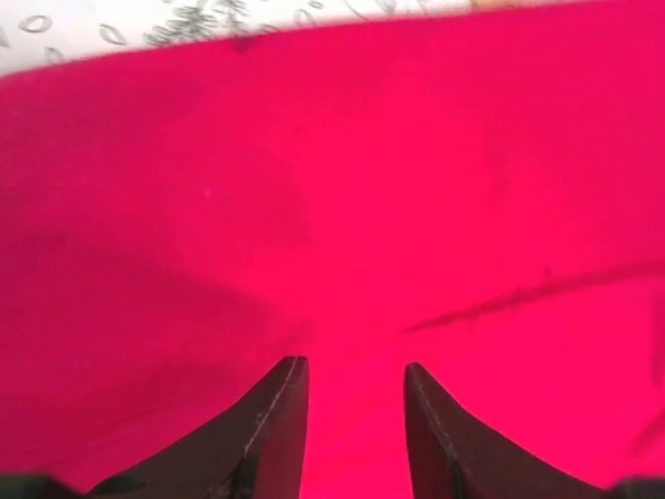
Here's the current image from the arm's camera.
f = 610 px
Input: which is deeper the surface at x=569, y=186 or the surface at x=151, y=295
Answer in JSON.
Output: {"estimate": "surface at x=569, y=186"}
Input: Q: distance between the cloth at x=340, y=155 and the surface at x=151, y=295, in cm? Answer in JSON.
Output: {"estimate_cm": 7.2}
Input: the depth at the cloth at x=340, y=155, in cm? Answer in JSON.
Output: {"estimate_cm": 19.4}
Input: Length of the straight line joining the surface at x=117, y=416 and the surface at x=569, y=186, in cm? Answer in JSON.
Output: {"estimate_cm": 18.1}
